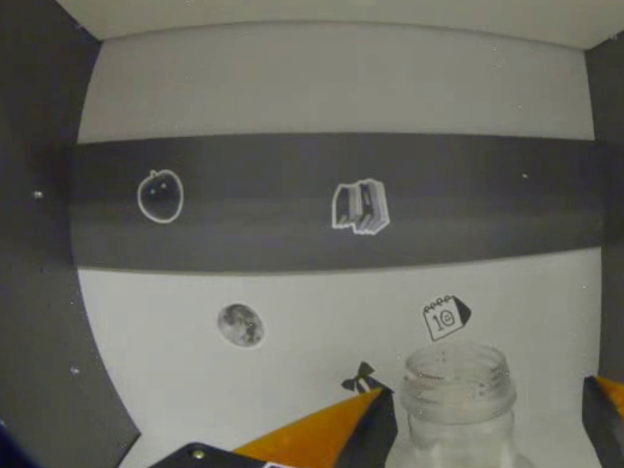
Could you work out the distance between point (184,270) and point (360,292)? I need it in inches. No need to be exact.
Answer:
Around 6 inches
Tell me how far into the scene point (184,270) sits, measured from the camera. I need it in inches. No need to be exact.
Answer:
Around 12 inches
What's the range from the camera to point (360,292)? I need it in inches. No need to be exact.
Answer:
Around 12 inches
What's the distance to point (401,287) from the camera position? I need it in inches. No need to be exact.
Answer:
Around 12 inches
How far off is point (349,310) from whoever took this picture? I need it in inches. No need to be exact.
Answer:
Around 12 inches
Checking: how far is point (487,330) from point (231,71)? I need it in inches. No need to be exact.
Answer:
Around 13 inches
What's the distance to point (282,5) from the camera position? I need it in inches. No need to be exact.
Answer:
Around 11 inches
